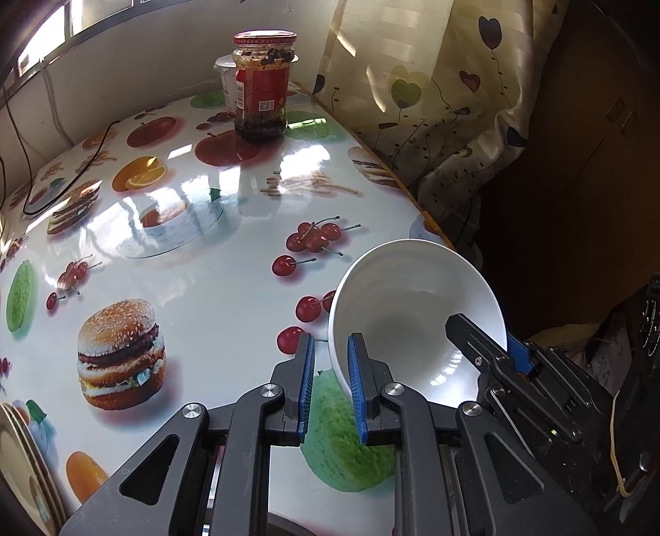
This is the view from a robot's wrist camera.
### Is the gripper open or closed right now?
Slightly open

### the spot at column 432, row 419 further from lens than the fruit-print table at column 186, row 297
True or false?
false

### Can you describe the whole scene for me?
A black gripper with blue-edged fingers reaches over a shiny table surface printed with food pictures, including cherries and a burger. A white bowl is near the gripper, and a glass jar with a red label stands toward the far end. Behind the table are a pale wall and a cream curtain with heart-shaped patterns.

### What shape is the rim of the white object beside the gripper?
Its rim is round.

